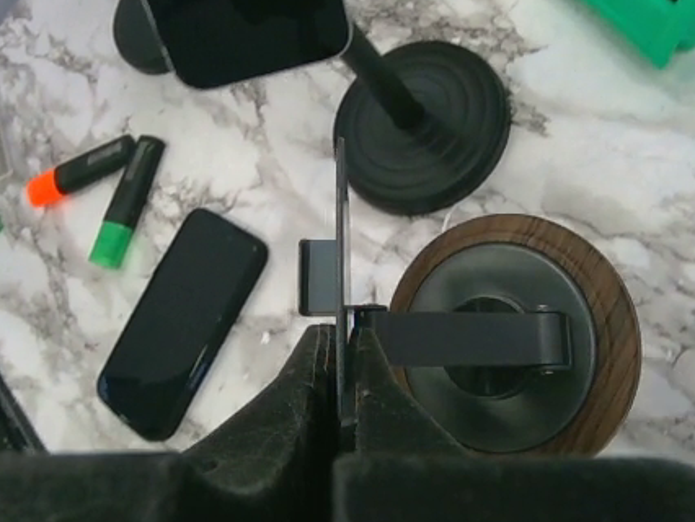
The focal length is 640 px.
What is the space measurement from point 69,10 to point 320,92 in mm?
318

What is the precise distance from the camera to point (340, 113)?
0.413 m

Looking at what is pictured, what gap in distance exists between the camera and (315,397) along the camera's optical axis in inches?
3.87

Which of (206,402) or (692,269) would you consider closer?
(692,269)

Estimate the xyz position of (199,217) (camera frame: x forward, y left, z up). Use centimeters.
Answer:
(44.6, 10.2, 3.0)

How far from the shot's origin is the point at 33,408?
1.601 ft

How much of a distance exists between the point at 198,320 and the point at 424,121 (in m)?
0.194

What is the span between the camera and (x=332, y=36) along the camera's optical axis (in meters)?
0.242

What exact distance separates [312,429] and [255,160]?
38.3 cm

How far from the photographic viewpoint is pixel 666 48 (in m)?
0.305

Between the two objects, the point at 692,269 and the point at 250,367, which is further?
the point at 250,367

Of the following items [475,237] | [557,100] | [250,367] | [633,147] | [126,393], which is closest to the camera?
[475,237]

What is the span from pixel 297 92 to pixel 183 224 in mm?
123

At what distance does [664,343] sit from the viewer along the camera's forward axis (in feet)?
0.997

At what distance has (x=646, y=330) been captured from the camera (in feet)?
1.015

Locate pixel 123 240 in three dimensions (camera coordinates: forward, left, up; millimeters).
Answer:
(478, 166, 15)

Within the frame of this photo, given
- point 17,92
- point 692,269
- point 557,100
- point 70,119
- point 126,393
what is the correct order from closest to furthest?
point 692,269 → point 557,100 → point 126,393 → point 70,119 → point 17,92

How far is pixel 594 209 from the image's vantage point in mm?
337

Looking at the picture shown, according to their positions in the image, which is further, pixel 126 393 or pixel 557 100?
pixel 126 393

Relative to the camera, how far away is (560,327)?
19.2 centimetres

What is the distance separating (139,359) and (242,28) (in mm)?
274

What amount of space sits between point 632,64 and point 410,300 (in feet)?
0.704

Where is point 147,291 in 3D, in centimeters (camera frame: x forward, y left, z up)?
(45.2, 13.9, -2.1)
